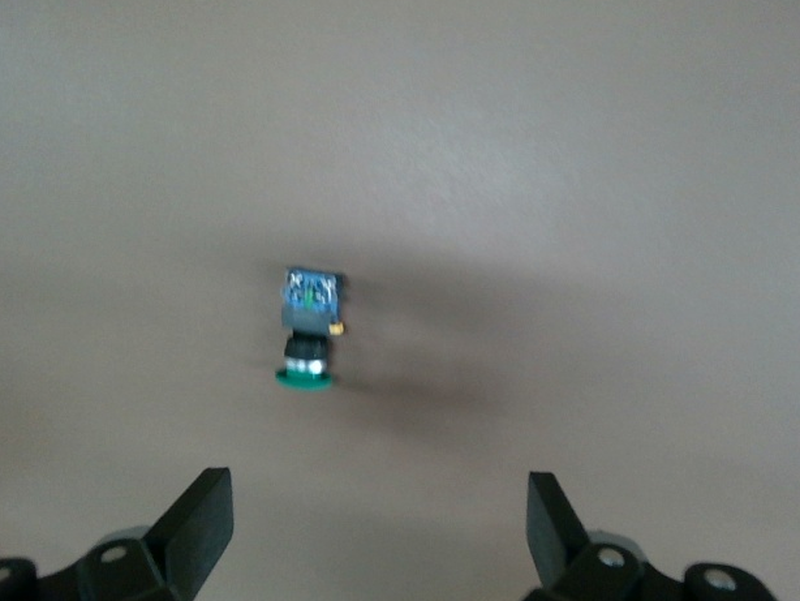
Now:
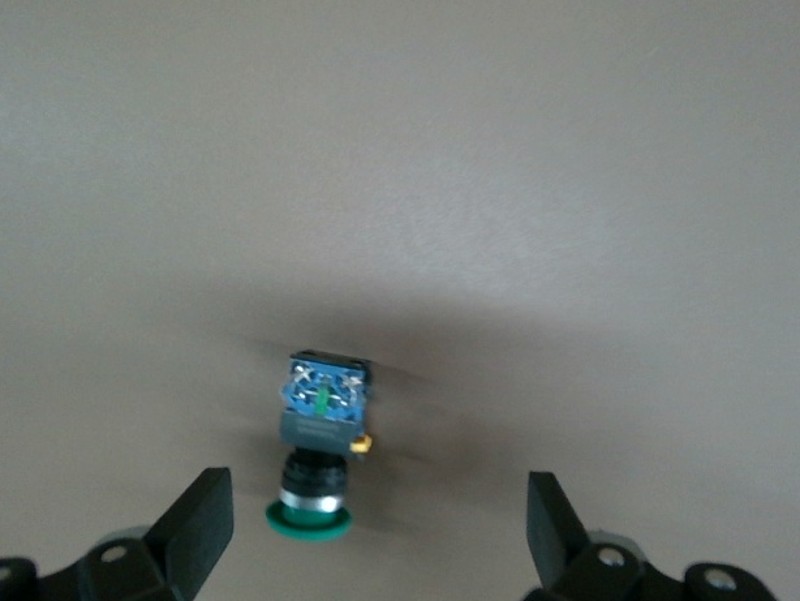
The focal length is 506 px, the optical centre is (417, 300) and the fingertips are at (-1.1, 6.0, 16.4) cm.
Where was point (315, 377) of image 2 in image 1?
[303, 281]
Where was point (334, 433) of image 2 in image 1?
[318, 320]
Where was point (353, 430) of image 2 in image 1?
[331, 318]
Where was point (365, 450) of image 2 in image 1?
[340, 332]
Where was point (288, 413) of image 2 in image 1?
[286, 307]
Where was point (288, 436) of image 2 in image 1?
[287, 322]
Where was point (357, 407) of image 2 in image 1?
[333, 302]
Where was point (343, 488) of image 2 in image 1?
[325, 357]
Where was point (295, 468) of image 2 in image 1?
[292, 343]
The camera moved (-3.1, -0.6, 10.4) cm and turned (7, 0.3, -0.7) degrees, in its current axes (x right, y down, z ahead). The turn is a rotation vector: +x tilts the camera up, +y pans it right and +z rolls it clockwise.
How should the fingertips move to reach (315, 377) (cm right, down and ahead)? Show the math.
Match in image 1: (303, 281)
Lens distortion: small
With the camera's turn undone = (303, 281) rotated by (-7, -0.3, 0.7) degrees = (300, 342)
Disparity in y = 342 - 377 = -35 px
Pixels from centre = 342 - 300 = 42 px
Depth = (focal length * move down - pixels from centre * move ahead) / disparity = (506 * (-0.6) - 42 * 10.4) / (-35) = (-303.6 - 436.8) / (-35) = -740.4 / (-35) = 21.2 cm
Right of the camera = (x - centre x) * depth / focal length = (315 - 417) * 21.2 / 506 = -4.3 cm
Down from the camera = (y - centre y) * depth / focal length = (377 - 300) * 21.2 / 506 = 3.2 cm
From the fingertips = (right, down, depth) - fingertips = (-4.3, 3.2, 21.2) - (-1.1, 6.0, 16.4) = (-3.2, -2.8, 4.8) cm
Between the fingers? no
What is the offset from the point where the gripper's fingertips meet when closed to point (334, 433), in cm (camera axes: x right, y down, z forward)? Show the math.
Match in image 1: (318, 320)
Lens distortion: small
With the camera's turn undone = (318, 320) rotated by (-7, -0.3, 0.7) degrees = (313, 381)
Disparity in y = 381 - 433 = -52 px
Pixels from centre = 381 - 300 = 81 px
Depth = (focal length * move down - pixels from centre * move ahead) / disparity = (506 * (-0.6) - 81 * 10.4) / (-52) = (-303.6 - 842.4) / (-52) = -1146 / (-52) = 22.0 cm
Right of the camera = (x - centre x) * depth / focal length = (334 - 417) * 22.0 / 506 = -3.6 cm
Down from the camera = (y - centre y) * depth / focal length = (433 - 300) * 22.0 / 506 = 5.8 cm
From the fingertips = (right, down, depth) - fingertips = (-3.6, 5.8, 22.0) - (-1.1, 6.0, 16.4) = (-2.5, -0.2, 5.6) cm
Between the fingers? no
